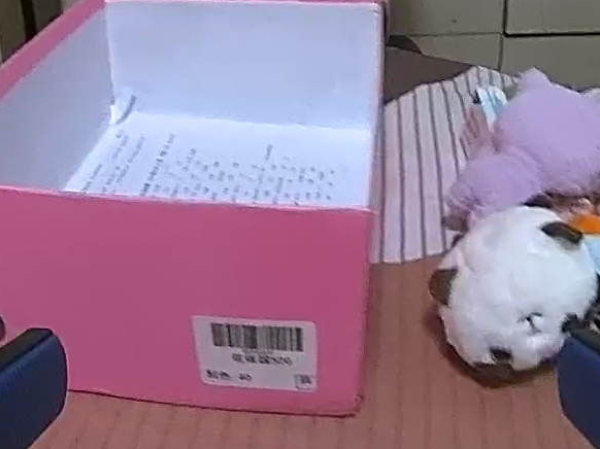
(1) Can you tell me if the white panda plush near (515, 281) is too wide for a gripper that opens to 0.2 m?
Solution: no
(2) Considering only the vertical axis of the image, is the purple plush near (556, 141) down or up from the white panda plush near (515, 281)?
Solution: up
